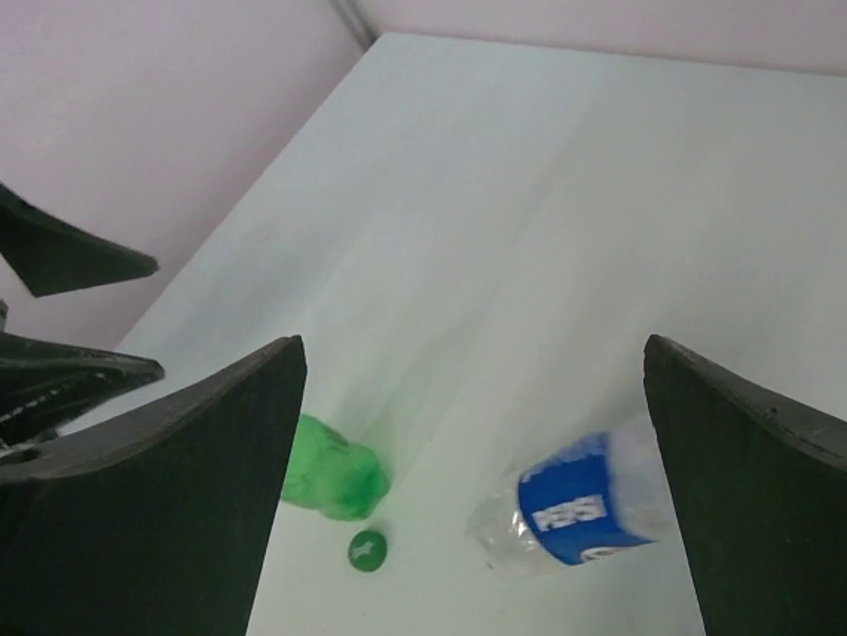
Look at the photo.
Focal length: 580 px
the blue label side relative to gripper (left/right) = right
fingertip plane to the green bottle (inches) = 3.0
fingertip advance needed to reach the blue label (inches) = 1.2
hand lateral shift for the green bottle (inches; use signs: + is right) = -4.0
